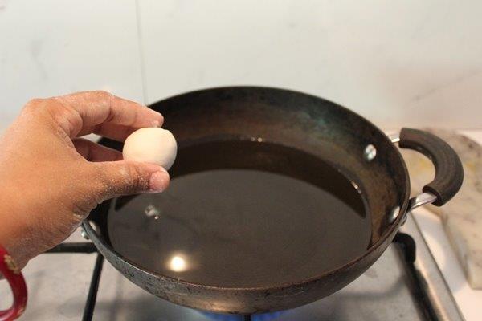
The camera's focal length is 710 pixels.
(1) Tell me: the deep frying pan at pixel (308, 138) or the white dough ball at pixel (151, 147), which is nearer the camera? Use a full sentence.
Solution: Between the deep frying pan at pixel (308, 138) and the white dough ball at pixel (151, 147), the lens is nearest to the white dough ball.
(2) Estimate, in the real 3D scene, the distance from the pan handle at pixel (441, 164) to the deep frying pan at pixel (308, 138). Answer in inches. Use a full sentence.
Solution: In the real scene, the pan handle at pixel (441, 164) and the deep frying pan at pixel (308, 138) are separated by 6.2 inches, point to point.
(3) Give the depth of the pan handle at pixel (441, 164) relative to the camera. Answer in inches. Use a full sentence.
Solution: The distance from the camera to the pan handle at pixel (441, 164) is 21.2 inches.
